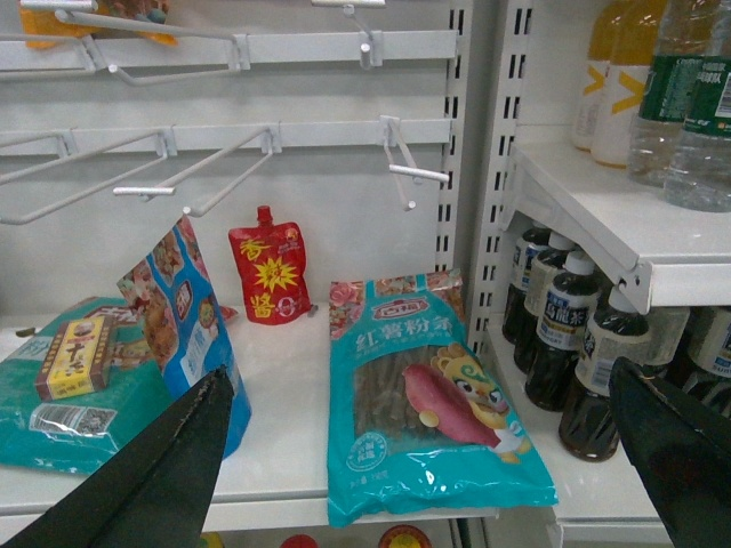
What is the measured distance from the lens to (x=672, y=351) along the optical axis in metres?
0.511

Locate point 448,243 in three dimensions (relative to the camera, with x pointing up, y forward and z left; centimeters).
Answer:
(6.3, 70.3, -11.2)

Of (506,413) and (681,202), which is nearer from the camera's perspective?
(681,202)

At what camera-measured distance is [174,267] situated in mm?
414

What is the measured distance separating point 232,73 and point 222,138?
0.257 ft

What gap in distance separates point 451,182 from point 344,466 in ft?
1.352

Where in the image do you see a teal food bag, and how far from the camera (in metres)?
[430,400], 0.469 metres

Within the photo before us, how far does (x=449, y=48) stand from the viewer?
53.6 centimetres

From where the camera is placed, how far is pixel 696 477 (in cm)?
7.8

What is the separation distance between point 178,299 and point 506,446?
1.093 feet

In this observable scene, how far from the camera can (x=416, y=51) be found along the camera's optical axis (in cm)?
53.5

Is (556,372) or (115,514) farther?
(556,372)

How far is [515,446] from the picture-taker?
0.437 meters

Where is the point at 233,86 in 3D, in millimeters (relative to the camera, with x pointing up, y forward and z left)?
(245, 562, 173)

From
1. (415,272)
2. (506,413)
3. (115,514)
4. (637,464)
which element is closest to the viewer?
(115,514)

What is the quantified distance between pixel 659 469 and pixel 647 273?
0.861ft

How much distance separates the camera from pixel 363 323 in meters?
0.625

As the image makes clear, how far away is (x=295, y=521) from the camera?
1.402 ft
